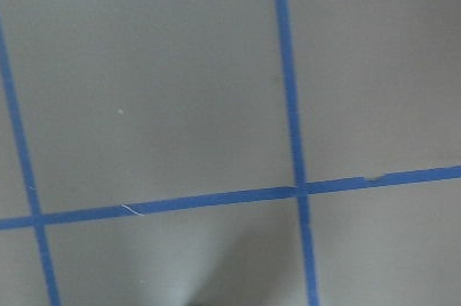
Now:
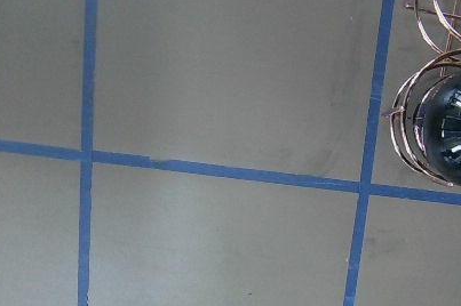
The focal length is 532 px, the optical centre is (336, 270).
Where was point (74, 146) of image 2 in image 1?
[288, 184]
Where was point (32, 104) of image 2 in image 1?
[239, 149]
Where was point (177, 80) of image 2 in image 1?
[380, 90]
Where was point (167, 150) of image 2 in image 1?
[380, 164]
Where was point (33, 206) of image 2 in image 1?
[254, 251]
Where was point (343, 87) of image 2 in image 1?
out of view
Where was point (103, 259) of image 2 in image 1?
[330, 290]
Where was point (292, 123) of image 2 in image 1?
out of view
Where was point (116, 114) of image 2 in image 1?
[322, 140]
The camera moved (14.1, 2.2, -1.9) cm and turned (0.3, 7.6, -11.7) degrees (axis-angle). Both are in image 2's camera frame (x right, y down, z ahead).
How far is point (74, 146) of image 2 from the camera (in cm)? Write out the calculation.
Same point in image 1: (288, 184)
Lens distortion: small
Without the rotation = (288, 184) rotated by (-0.3, -7.6, 11.7) degrees = (235, 170)
Parallax in x = 235 − 74 = 161 px
Pixels from centre = 235 − 336 = -101 px
Depth = (focal length × move right − pixels from centre × move ahead) ÷ parallax = (532 × 14.1 − (-101) × (-1.9)) ÷ 161 = (7501.2 − 191.9) ÷ 161 = 7309.3 ÷ 161 = 45.4 cm
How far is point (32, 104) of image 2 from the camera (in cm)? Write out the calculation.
Same point in image 1: (239, 149)
Lens distortion: small
Without the rotation = (239, 149) rotated by (-0.3, -7.6, 11.7) degrees = (192, 123)
Parallax in x = 192 − 32 = 160 px
Pixels from centre = 192 − 336 = -144 px
Depth = (focal length × move right − pixels from centre × move ahead) ÷ parallax = (532 × 14.1 − (-144) × (-1.9)) ÷ 160 = (7501.2 − 273.6) ÷ 160 = 7227.6 ÷ 160 = 45.2 cm
